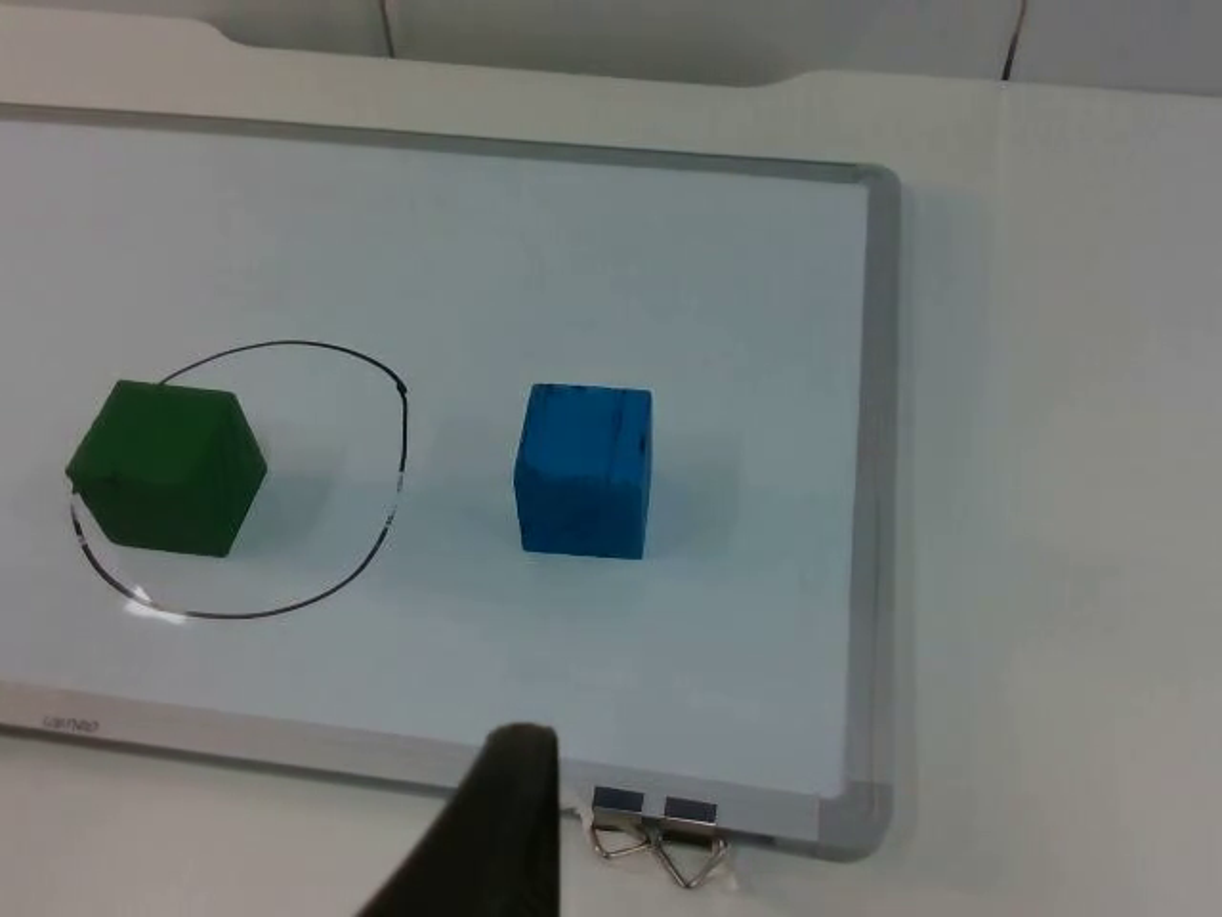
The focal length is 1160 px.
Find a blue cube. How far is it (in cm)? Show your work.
Position in the image: (587, 438)
Opposite edges: (576, 555), (588, 387)
Apparent size = √((588 - 576)² + (555 - 387)²) = 168 px
True size ≈ 6.7 cm
Distance from the camera = focal length × true size / apparent size = 1160 × 6.7 / 168 = 46.3 cm
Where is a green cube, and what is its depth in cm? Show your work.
Position in the image: (167, 469)
Opposite edges: (74, 456), (260, 479)
Apparent size = √((260 - 74)² + (479 - 456)²) = 187 px
True size ≈ 7.2 cm
Distance from the camera = focal length × true size / apparent size = 1160 × 7.2 / 187 = 44.7 cm
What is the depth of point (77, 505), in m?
0.494
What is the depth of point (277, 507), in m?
0.490
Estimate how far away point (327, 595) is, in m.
0.460
